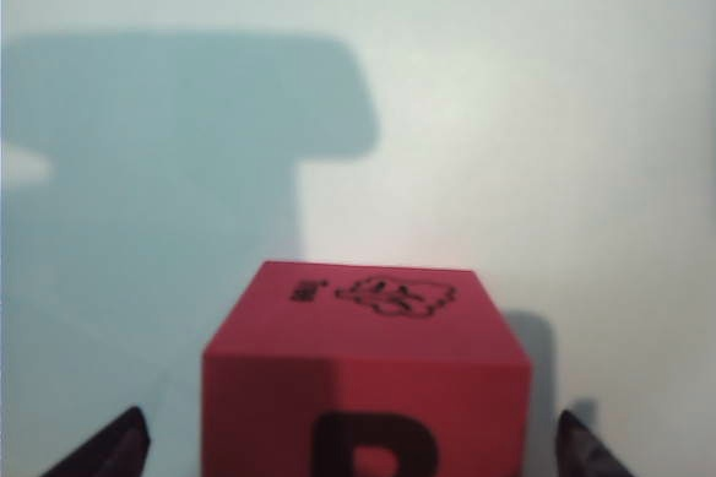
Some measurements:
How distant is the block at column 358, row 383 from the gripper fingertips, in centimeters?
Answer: ~1.4 centimeters
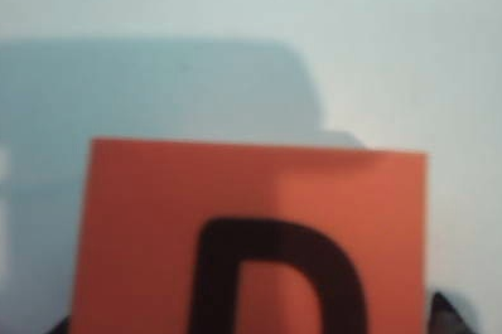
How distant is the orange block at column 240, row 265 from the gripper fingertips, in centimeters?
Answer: ~2.0 centimeters
